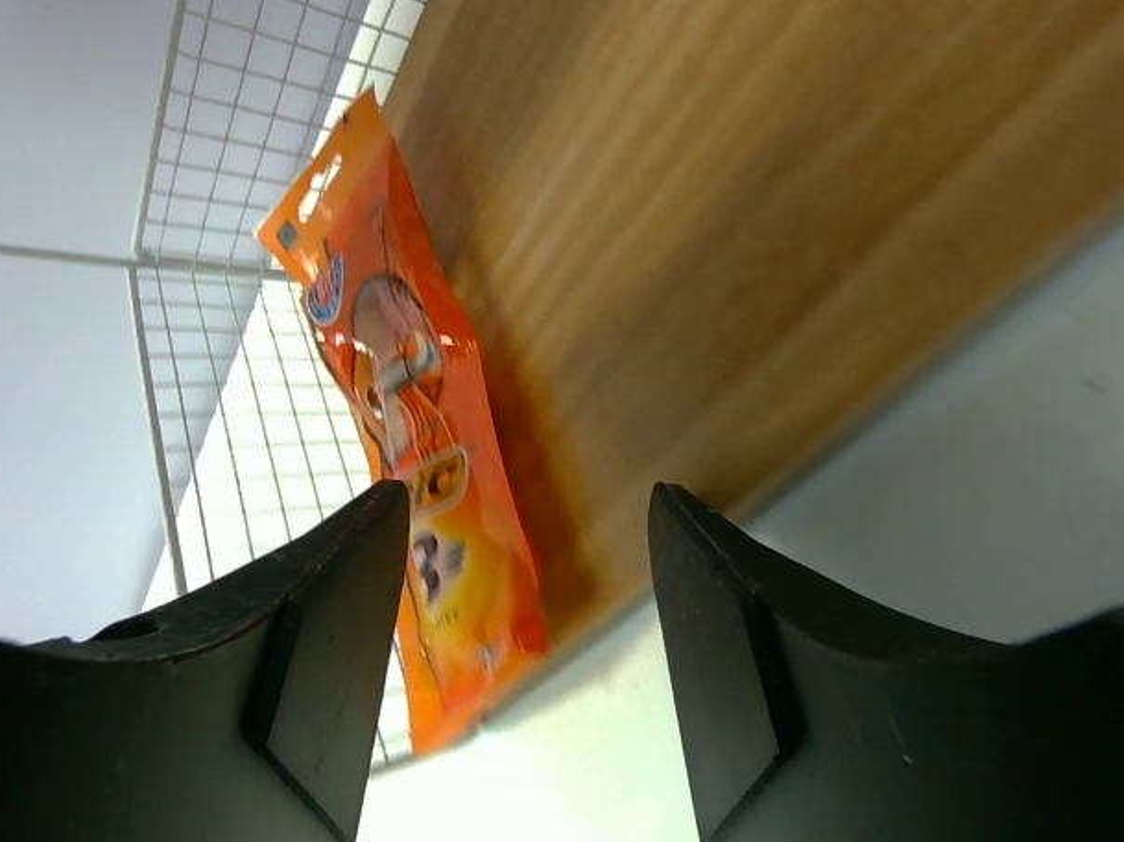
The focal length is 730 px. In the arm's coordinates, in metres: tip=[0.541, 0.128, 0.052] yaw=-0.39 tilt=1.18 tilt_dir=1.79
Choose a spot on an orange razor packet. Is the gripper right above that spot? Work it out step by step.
Orange razor packet: at (346, 231)
Going straight down, the gripper lands at: (617, 478)
Offset right in the image: about -0.093 m
Offset up in the image: about 0.069 m
Image right, in the arm's axes = (cos(yaw), sin(yaw)) = (cos(-0.39), sin(-0.39)) = (0.925, -0.380)
Image up, in the arm's axes = (-sin(yaw), cos(yaw)) = (0.380, 0.925)
Move = offset right * image right + offset up * image up = -0.093 * (0.925, -0.380) + 0.069 * (0.380, 0.925) = (-0.060, 0.099) m
New position = tip + move = (0.541, 0.128) + (-0.060, 0.099) = (0.481, 0.227) m
Distance to move = sqrt((-0.060)^2 + 0.099^2) = 0.116 m
Lined up (within 0.02 m)? 0.116 >= 0.02, so no
